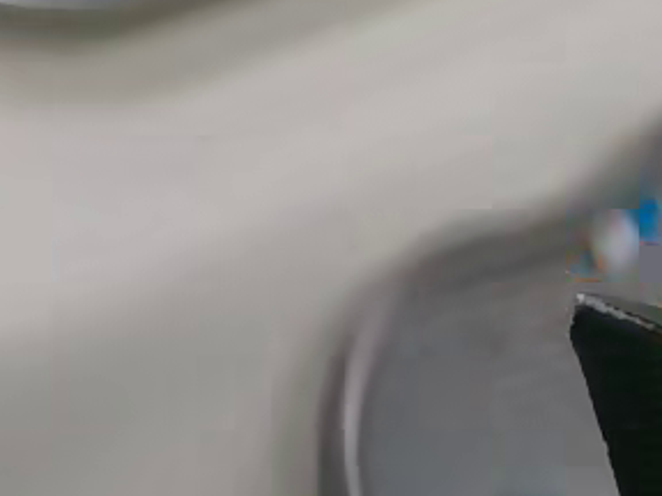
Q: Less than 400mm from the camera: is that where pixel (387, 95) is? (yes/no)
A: Yes
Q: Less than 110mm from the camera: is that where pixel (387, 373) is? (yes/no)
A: No
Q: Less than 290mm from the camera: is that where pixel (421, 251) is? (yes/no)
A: Yes
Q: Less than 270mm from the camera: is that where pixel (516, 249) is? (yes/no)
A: Yes
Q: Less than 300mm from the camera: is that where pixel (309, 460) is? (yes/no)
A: Yes
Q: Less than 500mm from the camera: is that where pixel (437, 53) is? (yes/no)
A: Yes
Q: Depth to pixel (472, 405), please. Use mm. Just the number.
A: 180
